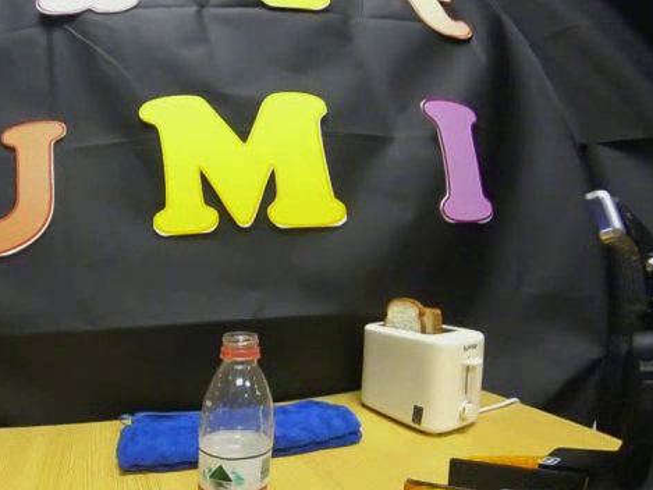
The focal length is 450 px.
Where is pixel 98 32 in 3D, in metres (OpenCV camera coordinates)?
(-0.370, -0.513, 0.729)

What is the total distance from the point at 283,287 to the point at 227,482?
0.490 m

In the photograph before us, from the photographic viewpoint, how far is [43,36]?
70.1 cm

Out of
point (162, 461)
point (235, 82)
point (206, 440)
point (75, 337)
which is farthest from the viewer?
point (235, 82)

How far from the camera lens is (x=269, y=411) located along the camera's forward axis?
0.308 metres

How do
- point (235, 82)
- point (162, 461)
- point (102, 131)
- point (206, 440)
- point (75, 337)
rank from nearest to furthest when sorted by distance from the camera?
point (206, 440)
point (162, 461)
point (75, 337)
point (102, 131)
point (235, 82)

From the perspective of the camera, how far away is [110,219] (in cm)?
66.3

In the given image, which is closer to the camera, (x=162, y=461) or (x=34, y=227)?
(x=162, y=461)

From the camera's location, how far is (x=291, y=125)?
827mm

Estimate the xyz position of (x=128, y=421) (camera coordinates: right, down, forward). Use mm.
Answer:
(-305, 319, 604)

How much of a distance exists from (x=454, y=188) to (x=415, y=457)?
2.010 ft

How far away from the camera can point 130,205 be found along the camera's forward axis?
2.236ft

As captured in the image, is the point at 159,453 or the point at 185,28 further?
the point at 185,28

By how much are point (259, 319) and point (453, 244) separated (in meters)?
0.454

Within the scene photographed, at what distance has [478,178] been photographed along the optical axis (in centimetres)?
93.5

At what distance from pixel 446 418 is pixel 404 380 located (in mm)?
95

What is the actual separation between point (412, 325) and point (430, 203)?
12.97 inches

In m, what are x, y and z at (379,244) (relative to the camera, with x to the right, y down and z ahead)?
(0.101, -0.005, 0.849)

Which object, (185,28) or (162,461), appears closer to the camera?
(162,461)

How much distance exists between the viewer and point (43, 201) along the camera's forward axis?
2.057ft

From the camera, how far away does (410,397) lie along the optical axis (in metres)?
0.633

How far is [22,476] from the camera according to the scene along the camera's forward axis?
14.36 inches

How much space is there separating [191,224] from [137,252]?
0.104 metres
